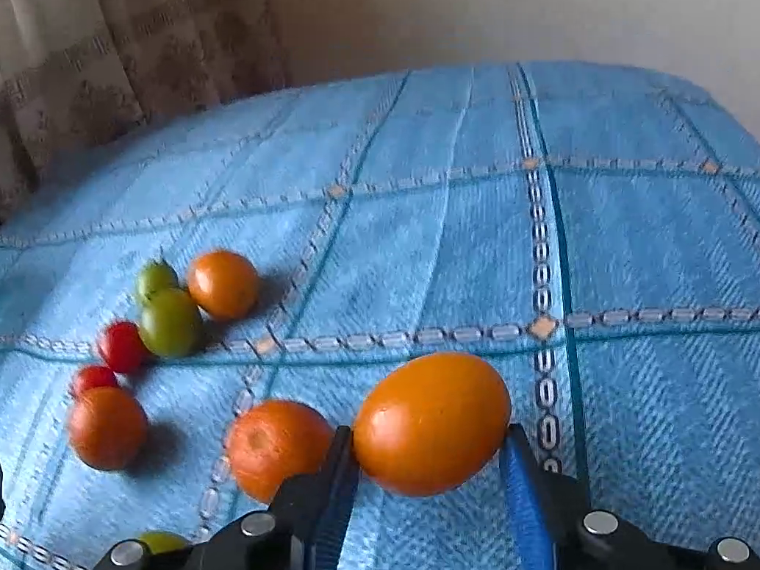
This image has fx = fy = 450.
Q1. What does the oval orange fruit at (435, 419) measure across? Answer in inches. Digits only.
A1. 1.7

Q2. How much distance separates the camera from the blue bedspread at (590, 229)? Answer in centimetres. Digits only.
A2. 22.0

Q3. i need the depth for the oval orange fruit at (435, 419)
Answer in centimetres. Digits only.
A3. 10.9

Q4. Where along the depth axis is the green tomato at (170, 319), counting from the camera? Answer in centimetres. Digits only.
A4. 19.3

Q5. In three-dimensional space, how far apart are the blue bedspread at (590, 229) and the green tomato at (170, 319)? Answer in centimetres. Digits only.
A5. 21.4

